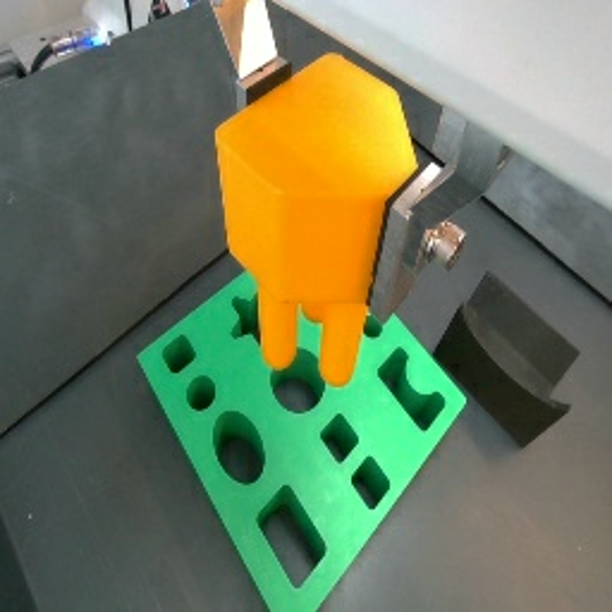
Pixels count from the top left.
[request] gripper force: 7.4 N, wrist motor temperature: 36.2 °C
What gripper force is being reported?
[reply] 7.4 N
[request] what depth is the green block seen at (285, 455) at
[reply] About 324 millimetres.
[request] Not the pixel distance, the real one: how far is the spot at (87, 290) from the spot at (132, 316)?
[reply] Estimated: 50 millimetres.
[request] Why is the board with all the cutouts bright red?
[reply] The board isn't red; it's green.
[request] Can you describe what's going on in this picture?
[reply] A metal gripper is holding an object with a faceted top and prongs pointing down over a board full of differently shaped holes. A dark piece with a curved cutout rests on the grey surface beside the board. Part of a pale surface and some cabling show near the top of the view.
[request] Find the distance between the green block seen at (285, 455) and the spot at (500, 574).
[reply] Looks like 217 millimetres.
